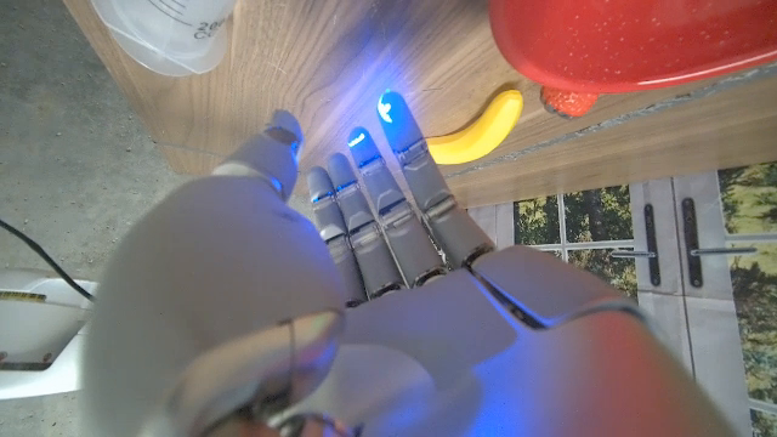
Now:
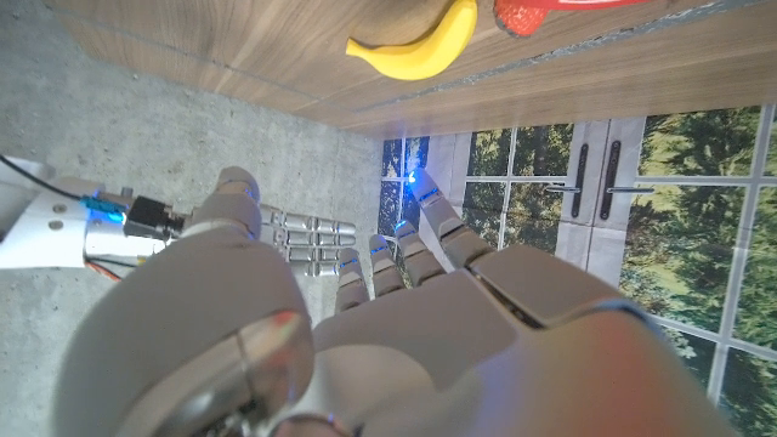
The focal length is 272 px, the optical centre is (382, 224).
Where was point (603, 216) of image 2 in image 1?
[696, 283]
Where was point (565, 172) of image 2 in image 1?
[631, 236]
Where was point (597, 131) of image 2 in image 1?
[660, 190]
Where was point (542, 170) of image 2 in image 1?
[601, 235]
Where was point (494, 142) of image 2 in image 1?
[539, 210]
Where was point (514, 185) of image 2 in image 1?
[571, 252]
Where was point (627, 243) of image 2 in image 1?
[739, 316]
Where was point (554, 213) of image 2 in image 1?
[628, 281]
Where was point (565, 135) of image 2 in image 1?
[620, 197]
